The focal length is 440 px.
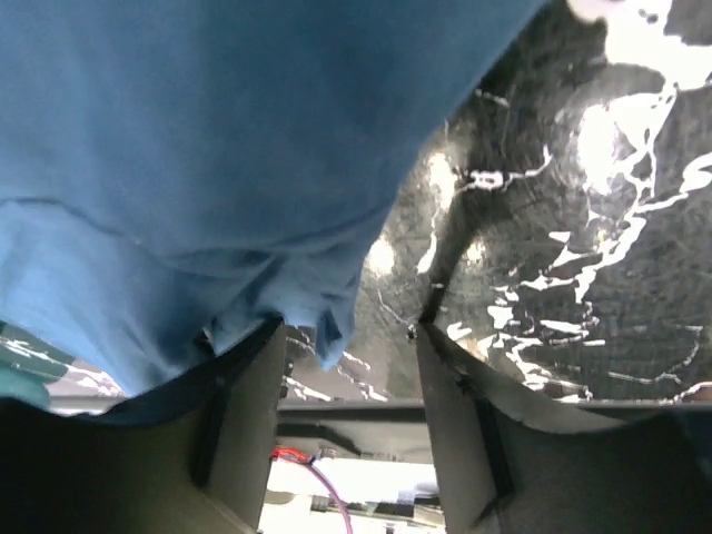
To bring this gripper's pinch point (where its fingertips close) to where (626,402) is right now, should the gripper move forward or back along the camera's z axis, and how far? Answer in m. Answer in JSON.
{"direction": "forward", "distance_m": 0.037}

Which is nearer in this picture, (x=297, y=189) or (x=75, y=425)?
(x=75, y=425)

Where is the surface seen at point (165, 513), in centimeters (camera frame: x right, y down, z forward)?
(-2.8, 3.5, 6.2)

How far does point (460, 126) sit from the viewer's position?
0.078m

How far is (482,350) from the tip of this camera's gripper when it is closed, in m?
0.051

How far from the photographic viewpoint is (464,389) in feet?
0.281

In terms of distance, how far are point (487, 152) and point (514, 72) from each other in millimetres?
17

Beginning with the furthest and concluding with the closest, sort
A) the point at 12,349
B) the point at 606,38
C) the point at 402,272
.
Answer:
the point at 12,349 → the point at 402,272 → the point at 606,38

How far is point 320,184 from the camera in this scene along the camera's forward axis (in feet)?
0.259

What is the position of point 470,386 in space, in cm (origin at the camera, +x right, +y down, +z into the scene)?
(2.3, 2.4, 8.8)

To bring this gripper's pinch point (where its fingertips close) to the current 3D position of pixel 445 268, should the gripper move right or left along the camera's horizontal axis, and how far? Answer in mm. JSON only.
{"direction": "right", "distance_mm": 26}

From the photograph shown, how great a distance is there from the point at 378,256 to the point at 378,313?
0.034m

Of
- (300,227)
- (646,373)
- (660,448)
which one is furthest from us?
(646,373)

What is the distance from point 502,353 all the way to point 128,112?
13.9 centimetres

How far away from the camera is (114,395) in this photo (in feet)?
1.043

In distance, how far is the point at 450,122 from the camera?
3.07 inches

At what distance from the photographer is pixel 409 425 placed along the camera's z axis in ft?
0.869

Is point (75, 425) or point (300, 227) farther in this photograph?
point (300, 227)

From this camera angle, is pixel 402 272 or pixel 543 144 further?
pixel 402 272

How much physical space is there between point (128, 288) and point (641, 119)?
4.50 inches

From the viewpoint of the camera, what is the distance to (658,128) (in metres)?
0.073

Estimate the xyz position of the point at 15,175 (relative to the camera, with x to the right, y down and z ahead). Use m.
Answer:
(-0.073, -0.021, 0.092)

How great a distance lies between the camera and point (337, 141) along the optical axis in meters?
0.071

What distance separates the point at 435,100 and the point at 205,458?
2.68 inches

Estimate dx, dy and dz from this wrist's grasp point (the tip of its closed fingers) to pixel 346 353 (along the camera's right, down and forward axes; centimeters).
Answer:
(-0.3, 1.5, 3.2)

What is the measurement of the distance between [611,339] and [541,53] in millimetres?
107

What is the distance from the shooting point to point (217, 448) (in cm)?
7.5
